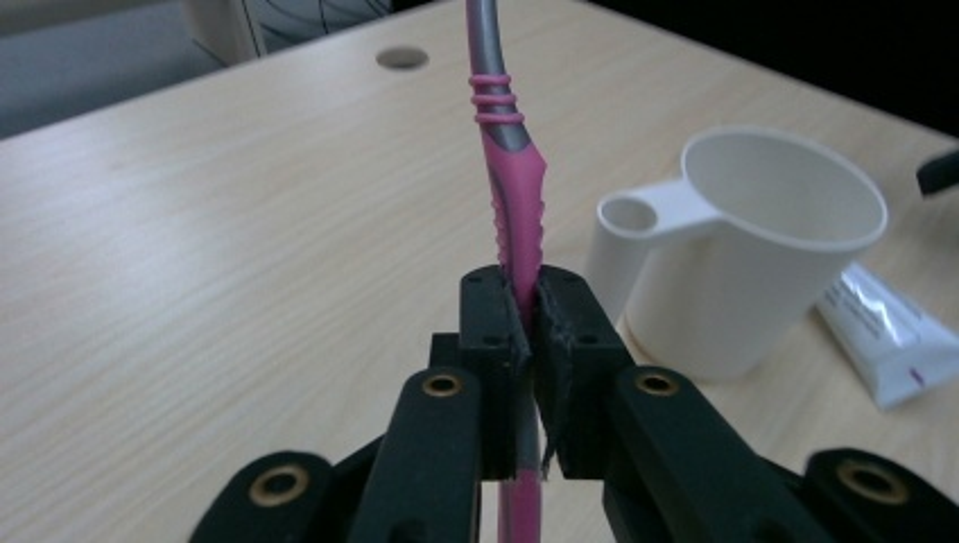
how long the white cup is? (Unit: mm) A rough figure will do.
116 mm.
What's the depth to the white cup? (Unit: mm) A rough figure will do.
172 mm.
